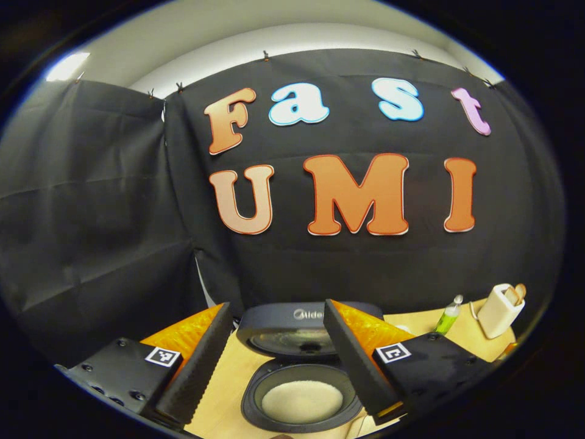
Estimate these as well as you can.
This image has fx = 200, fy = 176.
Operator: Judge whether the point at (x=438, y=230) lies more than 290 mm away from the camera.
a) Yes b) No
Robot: a
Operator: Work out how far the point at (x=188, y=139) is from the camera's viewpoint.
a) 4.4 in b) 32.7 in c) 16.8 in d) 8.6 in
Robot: b
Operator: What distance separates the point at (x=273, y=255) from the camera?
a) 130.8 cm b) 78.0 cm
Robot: b
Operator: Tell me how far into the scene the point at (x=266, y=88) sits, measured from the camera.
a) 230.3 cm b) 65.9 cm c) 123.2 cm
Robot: b
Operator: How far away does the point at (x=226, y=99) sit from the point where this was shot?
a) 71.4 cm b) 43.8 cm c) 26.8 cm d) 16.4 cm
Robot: a
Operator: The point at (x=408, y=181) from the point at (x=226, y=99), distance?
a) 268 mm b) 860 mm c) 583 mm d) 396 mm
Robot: b
